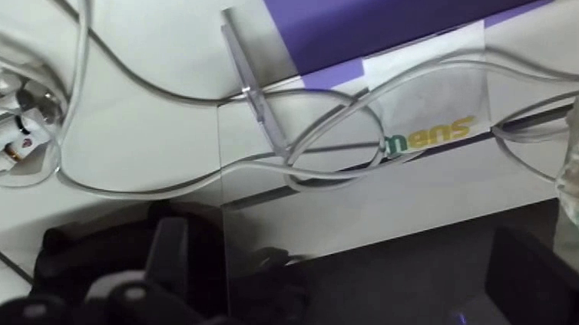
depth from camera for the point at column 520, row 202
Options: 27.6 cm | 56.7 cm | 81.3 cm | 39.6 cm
81.3 cm
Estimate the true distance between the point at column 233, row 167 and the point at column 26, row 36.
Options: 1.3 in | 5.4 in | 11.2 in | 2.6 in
11.2 in
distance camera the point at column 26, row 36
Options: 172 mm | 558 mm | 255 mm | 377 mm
558 mm
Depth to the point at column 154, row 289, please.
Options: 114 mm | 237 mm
114 mm
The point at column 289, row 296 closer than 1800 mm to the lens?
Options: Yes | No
Yes
